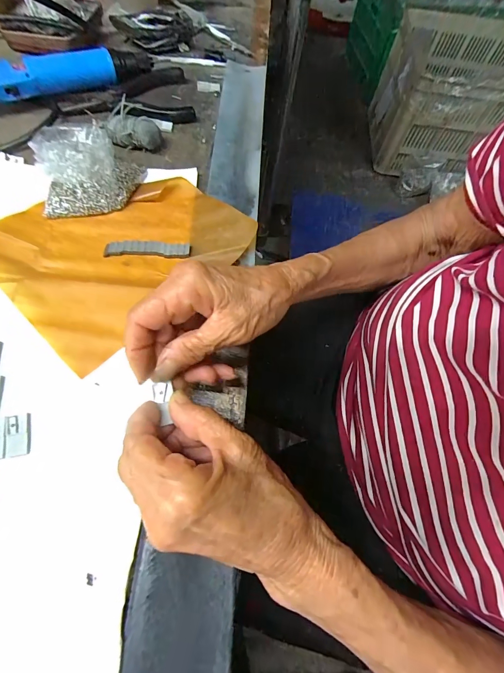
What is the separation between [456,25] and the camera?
4.373ft

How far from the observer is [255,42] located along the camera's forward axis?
48.8 centimetres

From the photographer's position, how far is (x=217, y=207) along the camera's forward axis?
0.307 metres

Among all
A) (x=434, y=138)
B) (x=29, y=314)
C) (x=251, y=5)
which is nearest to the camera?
(x=29, y=314)

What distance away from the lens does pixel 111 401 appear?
0.233 metres

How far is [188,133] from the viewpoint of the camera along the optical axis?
0.378 metres

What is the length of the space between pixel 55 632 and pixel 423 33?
76.71 inches

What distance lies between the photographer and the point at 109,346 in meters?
0.246

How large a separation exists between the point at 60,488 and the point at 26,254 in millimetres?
199

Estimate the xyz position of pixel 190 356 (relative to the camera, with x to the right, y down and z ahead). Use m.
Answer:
(-0.037, 0.012, 0.199)

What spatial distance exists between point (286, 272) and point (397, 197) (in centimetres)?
139.8

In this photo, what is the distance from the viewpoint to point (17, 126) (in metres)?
0.370

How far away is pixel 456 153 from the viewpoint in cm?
126.6

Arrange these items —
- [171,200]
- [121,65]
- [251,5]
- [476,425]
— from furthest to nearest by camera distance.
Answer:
[251,5]
[121,65]
[171,200]
[476,425]

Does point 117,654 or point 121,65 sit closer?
point 117,654

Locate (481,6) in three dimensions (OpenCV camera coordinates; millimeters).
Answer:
(958, -1373, 1360)

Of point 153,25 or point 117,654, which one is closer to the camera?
point 117,654

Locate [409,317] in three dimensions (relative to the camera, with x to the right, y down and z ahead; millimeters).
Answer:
(118, -14, 244)

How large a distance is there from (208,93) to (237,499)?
1.540ft

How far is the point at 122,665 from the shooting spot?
0.546 ft

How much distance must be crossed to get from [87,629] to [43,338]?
0.183 metres

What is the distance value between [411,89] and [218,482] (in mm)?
1501

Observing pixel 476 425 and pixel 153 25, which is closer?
pixel 476 425
